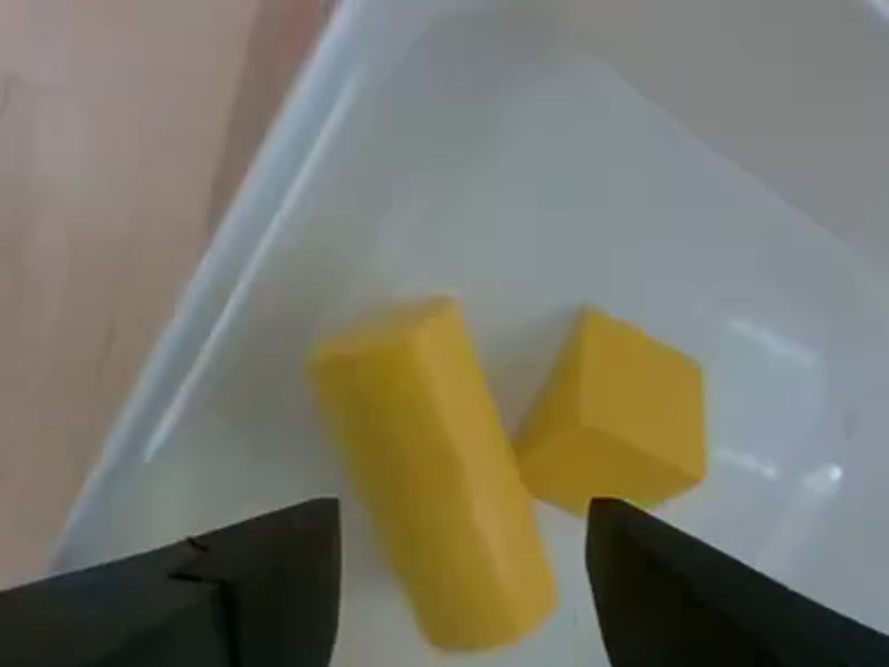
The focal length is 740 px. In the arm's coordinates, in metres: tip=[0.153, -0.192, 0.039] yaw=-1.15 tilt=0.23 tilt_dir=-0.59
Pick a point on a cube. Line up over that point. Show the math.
Cube: pixel (615, 411)
Spot straight below the gripper: (430, 483)
Gap right in the image ≈ 0.042 m
Gap up in the image ≈ 0.009 m
Image right, in the arm's axes = (cos(yaw), sin(yaw)) = (cos(-1.15), sin(-1.15)) = (0.408, -0.913)
Image up, in the arm's axes = (-sin(yaw), cos(yaw)) = (0.913, 0.408)
Move = gap right × image right + gap up × image up = 0.042 × (0.408, -0.913) + 0.009 × (0.913, 0.408) = (0.025, -0.035) m
Goal = tip + move = (0.153, -0.192) + (0.025, -0.035) = (0.178, -0.227) m
Length of the move = √(0.025² + (-0.035)²) = 0.043 m
Lined up before moving (within 0.02 m)? 0.043 ≥ 0.02, so no
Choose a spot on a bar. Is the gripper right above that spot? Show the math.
Bar: pixel (425, 454)
Spot straight below the gripper: (430, 483)
Gap right in the image ≈ -0.001 m
Gap up in the image ≈ 0.006 m
Image right, in the arm's axes = (cos(yaw), sin(yaw)) = (cos(-1.15), sin(-1.15)) = (0.408, -0.913)
Image up, in the arm's axes = (-sin(yaw), cos(yaw)) = (0.913, 0.408)
Move = gap right × image right + gap up × image up = -0.001 × (0.408, -0.913) + 0.006 × (0.913, 0.408) = (0.005, 0.003) m
Goal = tip + move = (0.153, -0.192) + (0.005, 0.003) = (0.158, -0.189) m
Length of the move = √(0.005² + 0.003²) = 0.006 m
Lined up (within 0.02 m)? 0.006 < 0.02, so yes
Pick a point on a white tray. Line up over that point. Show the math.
White tray: pixel (232, 262)
Spot straight below the gripper: (430, 483)
Gap right in the image ≈ -0.033 m
Gap up in the image ≈ 0.039 m
Image right, in the arm's axes = (cos(yaw), sin(yaw)) = (cos(-1.15), sin(-1.15)) = (0.408, -0.913)
Image up, in the arm's axes = (-sin(yaw), cos(yaw)) = (0.913, 0.408)
Move = gap right × image right + gap up × image up = -0.033 × (0.408, -0.913) + 0.039 × (0.913, 0.408) = (0.022, 0.046) m
Goal = tip + move = (0.153, -0.192) + (0.022, 0.046) = (0.175, -0.146) m
Length of the move = √(0.022² + 0.046²) = 0.051 m
Lined up before moving (within 0.02 m)? 0.051 ≥ 0.02, so no
